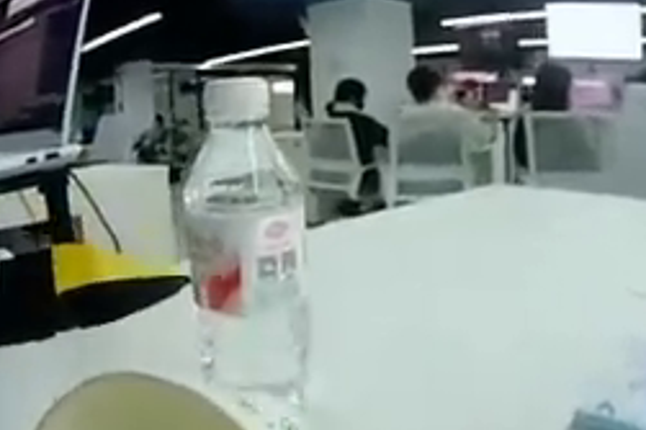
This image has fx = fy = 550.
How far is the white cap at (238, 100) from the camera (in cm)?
27.5
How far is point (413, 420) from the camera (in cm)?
27.3
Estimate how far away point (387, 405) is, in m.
0.291
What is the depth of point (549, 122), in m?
2.239
